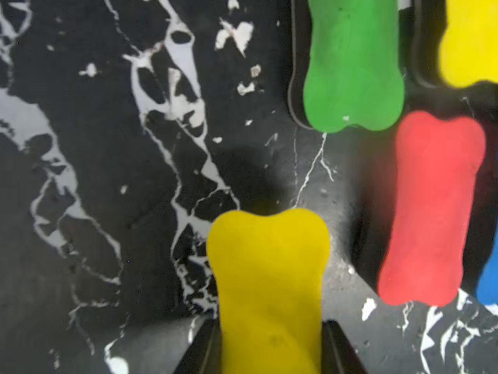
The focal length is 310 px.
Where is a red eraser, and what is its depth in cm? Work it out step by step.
Position in the image: (438, 150)
Edge pixels: (420, 301), (443, 121)
Span in pixels = √((443 - 420)² + (301 - 121)²) = 181 px
True span ≈ 6.7 cm
Depth = focal length · true span / span in pixels = 310 · 6.7 / 181 = 11.5 cm
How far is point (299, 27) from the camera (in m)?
0.12
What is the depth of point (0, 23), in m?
0.10
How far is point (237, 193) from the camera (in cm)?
12.4
